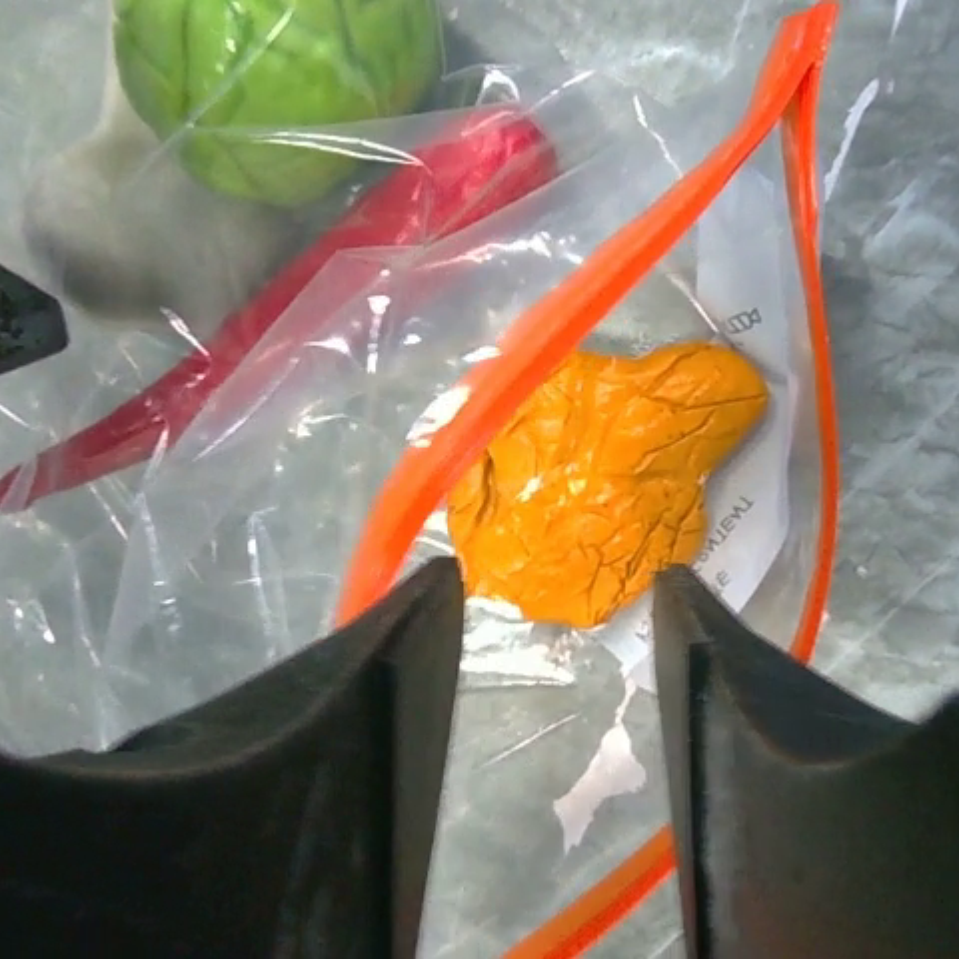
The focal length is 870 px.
Operator: To protect a centred gripper from the green ball, on which side should a bumper pad go, left or right?
Robot: left
Operator: If the red chili pepper near (490, 160) is tapped gently on its right side as the camera sees it, so it shifts a bit, are the green ball and the red chili pepper near (490, 160) further apart or closer together afterwards?
Robot: closer together
